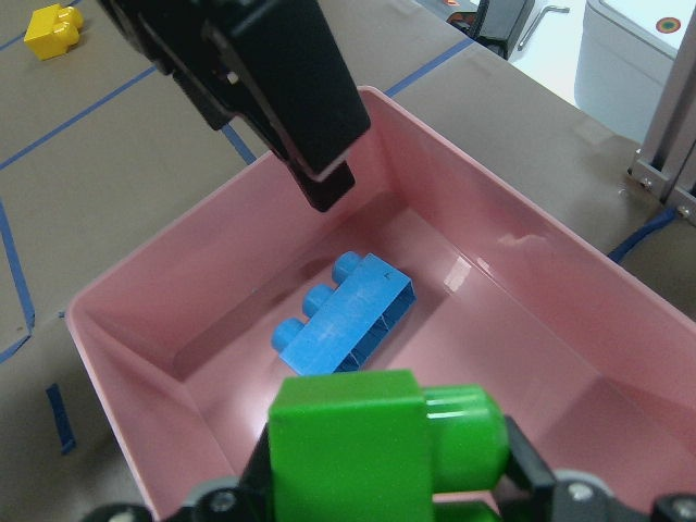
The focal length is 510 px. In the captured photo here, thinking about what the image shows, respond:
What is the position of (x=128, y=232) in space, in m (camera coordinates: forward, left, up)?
(0.469, 0.205, 0.027)

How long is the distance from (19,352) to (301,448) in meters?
0.419

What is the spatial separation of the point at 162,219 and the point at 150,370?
0.170m

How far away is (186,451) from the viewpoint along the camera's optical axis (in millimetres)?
301

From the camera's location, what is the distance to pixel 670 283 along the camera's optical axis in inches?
13.08

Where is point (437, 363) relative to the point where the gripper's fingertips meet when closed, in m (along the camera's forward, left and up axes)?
(0.180, -0.047, -0.011)

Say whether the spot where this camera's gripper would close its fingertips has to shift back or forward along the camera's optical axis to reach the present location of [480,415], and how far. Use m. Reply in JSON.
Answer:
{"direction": "back", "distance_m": 0.033}

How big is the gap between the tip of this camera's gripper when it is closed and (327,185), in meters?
0.092

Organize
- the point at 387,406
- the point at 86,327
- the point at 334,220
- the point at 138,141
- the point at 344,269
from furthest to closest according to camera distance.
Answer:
the point at 138,141 > the point at 334,220 > the point at 344,269 > the point at 86,327 > the point at 387,406

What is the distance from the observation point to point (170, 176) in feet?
1.611

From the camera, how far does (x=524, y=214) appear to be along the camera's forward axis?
0.895 feet

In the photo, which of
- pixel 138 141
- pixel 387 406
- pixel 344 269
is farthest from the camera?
pixel 138 141

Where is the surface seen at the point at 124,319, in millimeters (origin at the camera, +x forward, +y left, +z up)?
(338, 151, -39)

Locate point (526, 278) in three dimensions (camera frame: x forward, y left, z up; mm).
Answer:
(317, -110, -11)

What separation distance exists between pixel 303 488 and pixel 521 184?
33.3cm

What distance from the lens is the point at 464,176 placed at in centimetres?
30.0

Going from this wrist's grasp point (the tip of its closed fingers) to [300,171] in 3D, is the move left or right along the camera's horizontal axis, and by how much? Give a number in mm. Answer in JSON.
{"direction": "left", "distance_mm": 29}

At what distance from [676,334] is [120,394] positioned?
0.938ft

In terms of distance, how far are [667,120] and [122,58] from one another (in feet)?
1.892

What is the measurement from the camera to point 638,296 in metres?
0.234

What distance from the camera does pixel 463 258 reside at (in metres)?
0.373

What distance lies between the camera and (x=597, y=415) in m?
0.302

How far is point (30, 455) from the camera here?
38.3cm

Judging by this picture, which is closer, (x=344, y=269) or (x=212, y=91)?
(x=212, y=91)

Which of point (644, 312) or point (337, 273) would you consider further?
point (337, 273)

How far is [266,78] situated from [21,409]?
0.399 m

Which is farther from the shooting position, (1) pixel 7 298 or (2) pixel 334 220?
(1) pixel 7 298
